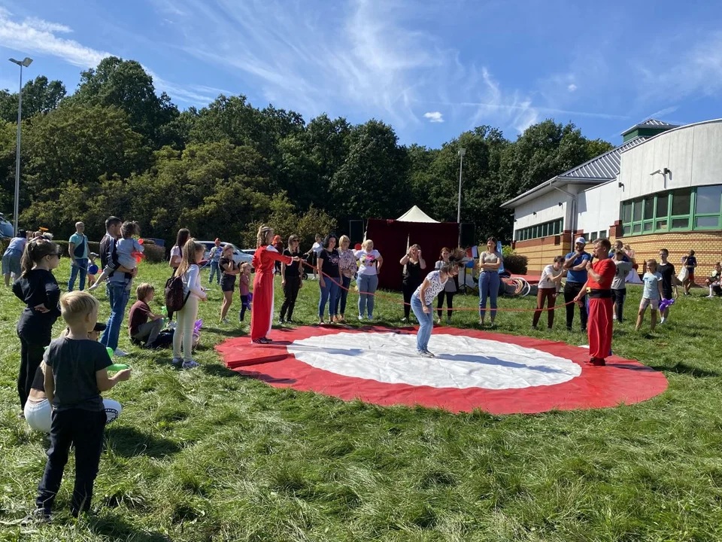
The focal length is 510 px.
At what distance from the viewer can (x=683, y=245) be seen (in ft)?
59.9

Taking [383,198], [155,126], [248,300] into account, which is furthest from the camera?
[155,126]

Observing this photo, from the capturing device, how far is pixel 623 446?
3832mm

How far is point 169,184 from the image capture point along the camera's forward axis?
107 ft

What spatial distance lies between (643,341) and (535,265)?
23558mm

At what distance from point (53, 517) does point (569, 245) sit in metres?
27.8

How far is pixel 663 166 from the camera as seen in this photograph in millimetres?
19094

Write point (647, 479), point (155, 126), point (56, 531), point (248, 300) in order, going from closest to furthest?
point (56, 531)
point (647, 479)
point (248, 300)
point (155, 126)

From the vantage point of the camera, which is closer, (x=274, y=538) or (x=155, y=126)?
(x=274, y=538)

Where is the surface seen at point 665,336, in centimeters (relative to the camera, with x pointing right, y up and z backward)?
(562, -120, -939)

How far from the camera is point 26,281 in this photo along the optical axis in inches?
146

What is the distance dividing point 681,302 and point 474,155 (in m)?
35.1

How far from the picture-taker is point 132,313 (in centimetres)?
688

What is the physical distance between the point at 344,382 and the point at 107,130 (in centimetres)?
3810

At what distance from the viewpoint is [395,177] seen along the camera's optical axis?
42562 millimetres

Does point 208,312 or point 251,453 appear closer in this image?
point 251,453

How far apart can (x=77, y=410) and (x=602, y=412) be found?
438 centimetres

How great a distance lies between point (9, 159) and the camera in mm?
37500

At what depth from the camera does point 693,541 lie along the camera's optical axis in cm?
260

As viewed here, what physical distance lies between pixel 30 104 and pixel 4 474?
67266 millimetres

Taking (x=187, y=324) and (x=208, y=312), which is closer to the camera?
(x=187, y=324)

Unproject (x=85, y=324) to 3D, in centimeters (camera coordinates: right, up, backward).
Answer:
(-146, -28, -269)

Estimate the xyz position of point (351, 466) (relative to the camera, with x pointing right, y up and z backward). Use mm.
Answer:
(-63, -1298, -3391)
